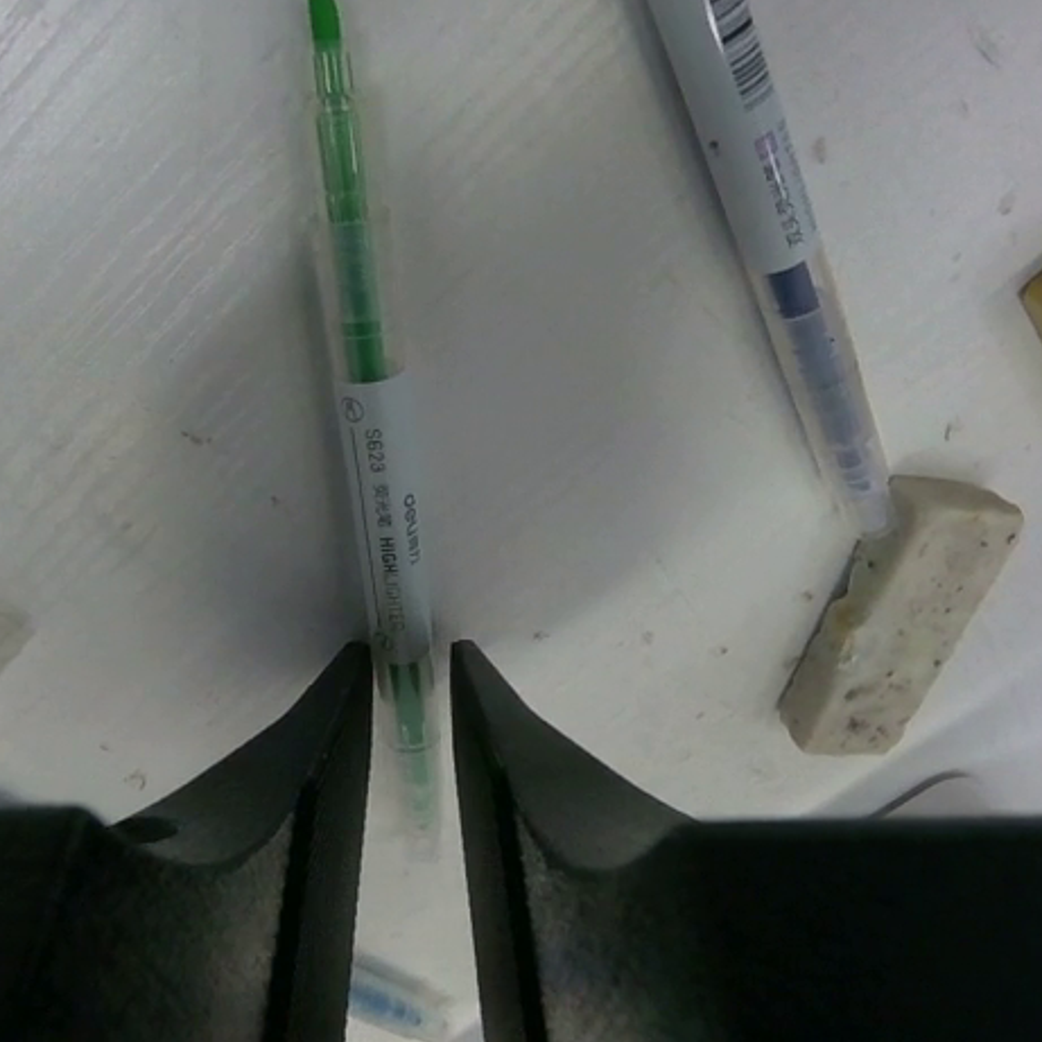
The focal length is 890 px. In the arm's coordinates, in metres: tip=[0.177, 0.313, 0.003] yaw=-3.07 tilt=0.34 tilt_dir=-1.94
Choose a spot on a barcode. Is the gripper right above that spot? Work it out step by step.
Barcode: at (737, 30)
Spot straight below the gripper: (407, 642)
Gap right in the picture ≈ 0.038 m
Gap up in the picture ≈ 0.089 m
Picture right, in the arm's axes = (cos(yaw), sin(yaw)) = (cos(-3.07), sin(-3.07)) = (-0.997, -0.072)
Picture up, in the arm's axes = (-sin(yaw), cos(yaw)) = (0.072, -0.997)
Move = gap right × picture right + gap up × picture up = 0.038 × (-0.997, -0.072) + 0.089 × (0.072, -0.997) = (-0.031, -0.091) m
Goal = tip + move = (0.177, 0.313) + (-0.031, -0.091) = (0.146, 0.222) m
Distance to move = √((-0.031)² + (-0.091)²) = 0.096 m
Lined up (within 0.02 m)? 0.096 ≥ 0.02, so no
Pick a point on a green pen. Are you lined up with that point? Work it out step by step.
Green pen: at (376, 398)
Spot straight below the gripper: (407, 642)
Gap right in the picture ≈ -0.005 m
Gap up in the picture ≈ 0.045 m
Picture right, in the arm's axes = (cos(yaw), sin(yaw)) = (cos(-3.07), sin(-3.07)) = (-0.997, -0.072)
Picture up, in the arm's axes = (-sin(yaw), cos(yaw)) = (0.072, -0.997)
Move = gap right × picture right + gap up × picture up = -0.005 × (-0.997, -0.072) + 0.045 × (0.072, -0.997) = (0.008, -0.045) m
Goal = tip + move = (0.177, 0.313) + (0.008, -0.045) = (0.185, 0.268) m
Distance to move = √(0.008² + (-0.045)²) = 0.046 m
Lined up (within 0.02 m)? 0.046 ≥ 0.02, so no
